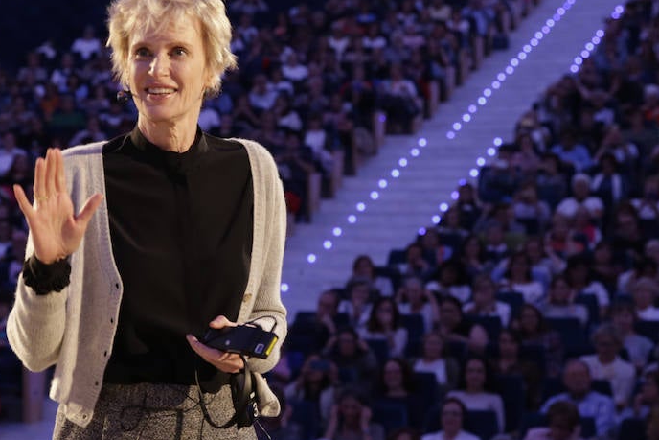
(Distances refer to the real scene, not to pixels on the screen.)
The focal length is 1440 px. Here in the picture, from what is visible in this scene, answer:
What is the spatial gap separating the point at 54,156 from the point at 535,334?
16.5ft

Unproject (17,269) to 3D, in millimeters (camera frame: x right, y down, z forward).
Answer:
(-1775, 285, 8112)

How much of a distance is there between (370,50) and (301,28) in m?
0.71

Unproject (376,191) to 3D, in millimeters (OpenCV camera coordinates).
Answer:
(324, -199, 10013)

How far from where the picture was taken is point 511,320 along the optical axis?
23.2ft

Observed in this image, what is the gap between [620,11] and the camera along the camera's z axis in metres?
13.0

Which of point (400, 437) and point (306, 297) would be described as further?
point (306, 297)

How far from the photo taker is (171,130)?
2004mm

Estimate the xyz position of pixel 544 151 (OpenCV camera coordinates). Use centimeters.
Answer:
(138, -44, 946)

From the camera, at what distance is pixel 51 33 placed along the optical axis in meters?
13.0

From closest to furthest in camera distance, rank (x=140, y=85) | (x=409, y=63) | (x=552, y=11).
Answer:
(x=140, y=85) < (x=409, y=63) < (x=552, y=11)

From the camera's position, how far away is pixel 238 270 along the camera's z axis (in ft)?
6.73

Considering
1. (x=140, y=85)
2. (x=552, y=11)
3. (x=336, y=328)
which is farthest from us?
(x=552, y=11)

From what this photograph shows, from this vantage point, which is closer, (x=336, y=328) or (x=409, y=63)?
(x=336, y=328)

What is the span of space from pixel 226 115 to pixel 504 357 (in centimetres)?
421

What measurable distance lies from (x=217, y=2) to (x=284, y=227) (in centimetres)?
37

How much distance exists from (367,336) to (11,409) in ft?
6.36

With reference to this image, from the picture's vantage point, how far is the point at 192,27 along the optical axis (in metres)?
1.95

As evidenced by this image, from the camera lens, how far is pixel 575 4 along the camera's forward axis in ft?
44.6

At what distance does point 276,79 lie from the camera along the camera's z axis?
10.8 metres

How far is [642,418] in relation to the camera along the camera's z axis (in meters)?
5.67

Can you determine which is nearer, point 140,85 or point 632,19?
point 140,85

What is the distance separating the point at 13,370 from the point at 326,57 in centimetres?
454
